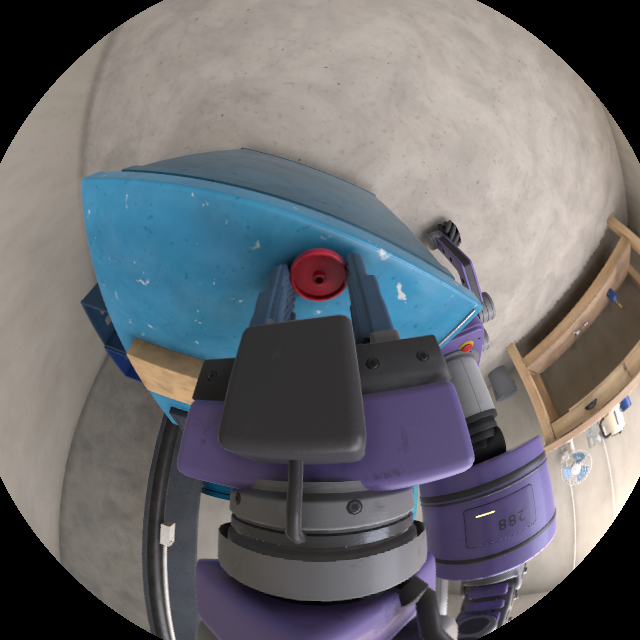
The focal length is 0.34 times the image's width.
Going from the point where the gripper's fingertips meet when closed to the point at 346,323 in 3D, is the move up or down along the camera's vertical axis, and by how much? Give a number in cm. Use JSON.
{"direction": "down", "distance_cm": 3.4}

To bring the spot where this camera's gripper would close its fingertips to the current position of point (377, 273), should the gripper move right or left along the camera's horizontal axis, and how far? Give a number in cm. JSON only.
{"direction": "right", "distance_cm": 4.6}

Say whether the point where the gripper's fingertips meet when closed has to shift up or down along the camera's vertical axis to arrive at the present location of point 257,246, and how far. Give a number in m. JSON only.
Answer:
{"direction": "up", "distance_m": 0.020}

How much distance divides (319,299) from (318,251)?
40 millimetres

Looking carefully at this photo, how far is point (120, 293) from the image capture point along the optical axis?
0.537ft

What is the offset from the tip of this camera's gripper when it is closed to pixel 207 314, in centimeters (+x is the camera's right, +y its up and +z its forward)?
(-10.9, -2.8, 3.5)

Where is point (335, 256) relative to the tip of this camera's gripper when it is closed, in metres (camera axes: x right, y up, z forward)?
(0.011, 0.009, -0.018)

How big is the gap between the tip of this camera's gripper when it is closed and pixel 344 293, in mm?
31

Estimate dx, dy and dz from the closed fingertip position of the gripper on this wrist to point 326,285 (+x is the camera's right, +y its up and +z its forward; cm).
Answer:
(0.5, -0.7, 0.5)

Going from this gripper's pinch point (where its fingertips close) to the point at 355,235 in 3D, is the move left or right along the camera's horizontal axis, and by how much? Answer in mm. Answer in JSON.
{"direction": "right", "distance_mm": 26}

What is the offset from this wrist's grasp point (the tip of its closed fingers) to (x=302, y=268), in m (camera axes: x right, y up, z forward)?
(-0.012, 0.003, -0.006)

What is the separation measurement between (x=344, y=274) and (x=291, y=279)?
0.038 m

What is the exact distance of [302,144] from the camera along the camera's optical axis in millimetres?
471

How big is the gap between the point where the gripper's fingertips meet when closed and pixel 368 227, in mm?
90

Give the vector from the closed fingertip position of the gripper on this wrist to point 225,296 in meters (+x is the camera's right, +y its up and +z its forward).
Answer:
(-0.082, -0.012, 0.020)

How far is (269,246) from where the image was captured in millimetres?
144

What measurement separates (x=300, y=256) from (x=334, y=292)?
0.040 meters

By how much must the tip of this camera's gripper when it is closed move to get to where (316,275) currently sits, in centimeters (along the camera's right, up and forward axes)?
(-0.2, -0.3, -0.9)

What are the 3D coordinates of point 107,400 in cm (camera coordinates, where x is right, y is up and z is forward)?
(-126.5, -47.9, 76.2)

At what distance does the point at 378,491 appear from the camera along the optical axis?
0.041m
